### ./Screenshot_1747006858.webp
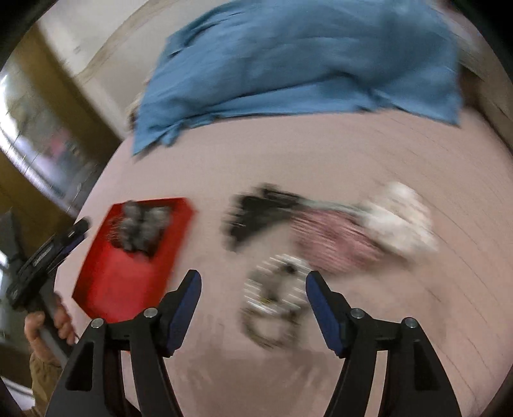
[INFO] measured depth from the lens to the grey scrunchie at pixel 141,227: 26.0 cm.
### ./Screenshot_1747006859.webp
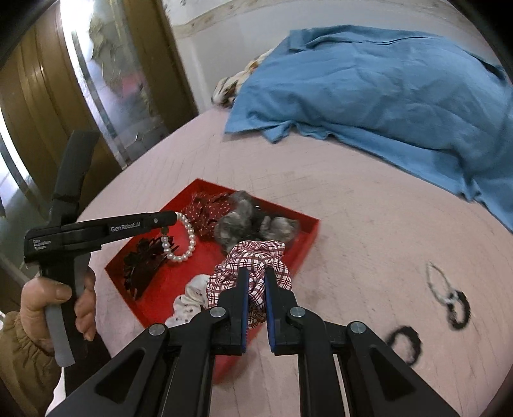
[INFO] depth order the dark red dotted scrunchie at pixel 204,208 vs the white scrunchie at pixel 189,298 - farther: The dark red dotted scrunchie.
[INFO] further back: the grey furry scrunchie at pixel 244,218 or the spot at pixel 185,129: The spot at pixel 185,129.
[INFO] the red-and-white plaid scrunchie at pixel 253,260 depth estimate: 12.8 cm.
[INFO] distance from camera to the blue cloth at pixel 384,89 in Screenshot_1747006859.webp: 28.9 cm.
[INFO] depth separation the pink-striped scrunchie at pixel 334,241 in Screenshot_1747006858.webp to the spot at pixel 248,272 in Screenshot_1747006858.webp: 4.4 cm.
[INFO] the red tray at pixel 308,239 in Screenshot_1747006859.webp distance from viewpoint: 22.5 cm.
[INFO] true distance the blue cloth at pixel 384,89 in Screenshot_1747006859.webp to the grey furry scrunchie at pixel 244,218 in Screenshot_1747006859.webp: 42.1 cm.
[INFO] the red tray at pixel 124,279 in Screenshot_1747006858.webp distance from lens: 27.6 cm.
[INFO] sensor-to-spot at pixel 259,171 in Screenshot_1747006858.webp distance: 30.8 cm.
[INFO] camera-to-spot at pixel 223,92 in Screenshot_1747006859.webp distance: 62.2 cm.
